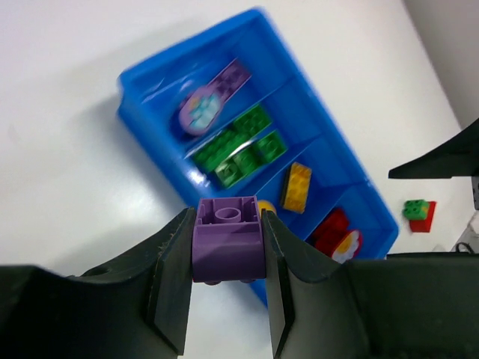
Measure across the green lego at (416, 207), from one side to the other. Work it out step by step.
True span ≈ 3.5 cm
Opposite edges: (416, 200), (416, 219)
Span in pixels = 219 - 200 = 19 px
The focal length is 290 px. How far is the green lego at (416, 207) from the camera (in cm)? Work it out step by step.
Distance = focal length * true span / span in pixels = 290 * 3.5 / 19 = 53.4 cm
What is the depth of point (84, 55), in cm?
32.5
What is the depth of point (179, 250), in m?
0.10
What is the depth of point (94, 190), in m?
0.31
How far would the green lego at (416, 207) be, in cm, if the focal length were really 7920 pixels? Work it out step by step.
Distance = focal length * true span / span in pixels = 7920 * 3.5 / 19 = 1458.9 cm
